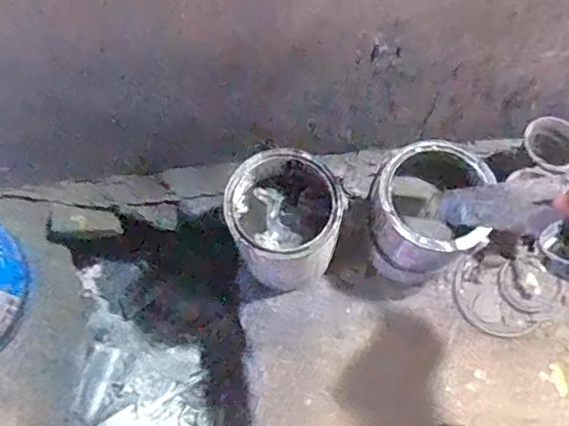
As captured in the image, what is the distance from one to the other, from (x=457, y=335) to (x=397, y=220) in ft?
0.897

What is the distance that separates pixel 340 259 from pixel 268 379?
227mm

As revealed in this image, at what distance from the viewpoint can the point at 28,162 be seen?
0.961m

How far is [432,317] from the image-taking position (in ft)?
2.958

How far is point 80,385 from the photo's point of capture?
1.054 m

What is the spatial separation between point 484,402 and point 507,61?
0.522 meters

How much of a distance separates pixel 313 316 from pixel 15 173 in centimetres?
58.5

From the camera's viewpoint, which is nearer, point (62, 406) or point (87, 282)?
point (62, 406)

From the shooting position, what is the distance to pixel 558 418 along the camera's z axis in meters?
0.839

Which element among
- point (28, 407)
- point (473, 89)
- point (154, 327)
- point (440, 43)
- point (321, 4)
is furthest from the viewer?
point (154, 327)

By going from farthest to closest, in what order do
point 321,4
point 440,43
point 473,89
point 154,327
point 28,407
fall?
point 154,327, point 28,407, point 473,89, point 440,43, point 321,4

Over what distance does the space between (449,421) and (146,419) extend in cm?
57.0

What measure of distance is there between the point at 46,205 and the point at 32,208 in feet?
0.081

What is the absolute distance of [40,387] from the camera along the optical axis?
1.005 metres

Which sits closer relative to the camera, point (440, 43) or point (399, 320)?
point (440, 43)

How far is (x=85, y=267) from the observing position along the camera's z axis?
4.018 feet

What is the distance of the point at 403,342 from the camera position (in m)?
0.892

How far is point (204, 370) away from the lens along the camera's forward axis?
3.560 ft

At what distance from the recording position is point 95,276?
1.224m

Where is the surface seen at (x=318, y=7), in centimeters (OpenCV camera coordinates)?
(3.9, -23.6, 62.4)

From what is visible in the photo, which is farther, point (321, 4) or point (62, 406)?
point (62, 406)

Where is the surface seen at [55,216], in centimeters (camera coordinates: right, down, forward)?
(-42.8, 0.6, 101.5)

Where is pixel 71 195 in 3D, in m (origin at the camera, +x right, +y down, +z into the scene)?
(-0.393, -0.033, 1.000)
